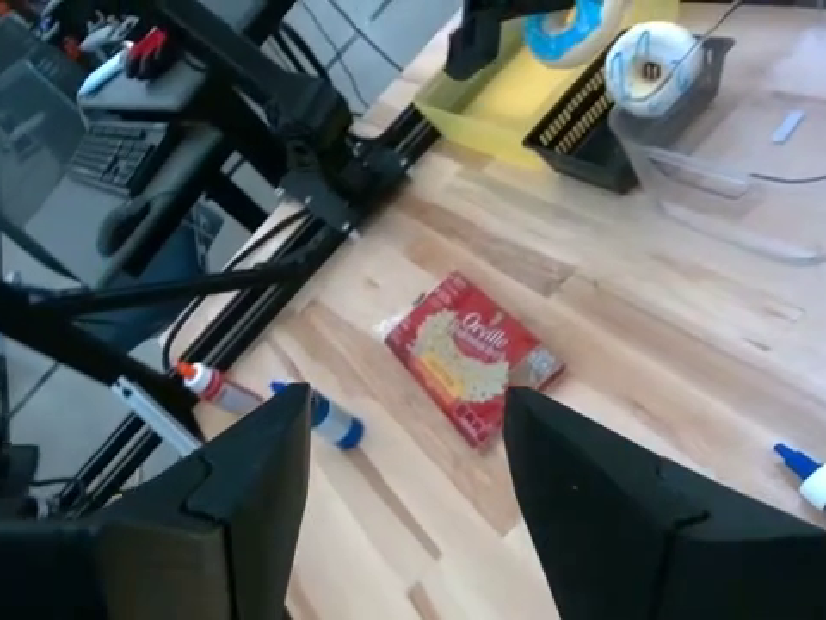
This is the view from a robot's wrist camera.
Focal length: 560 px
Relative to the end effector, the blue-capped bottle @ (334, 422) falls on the left.
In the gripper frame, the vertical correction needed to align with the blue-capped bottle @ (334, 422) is 22.1 centimeters down.
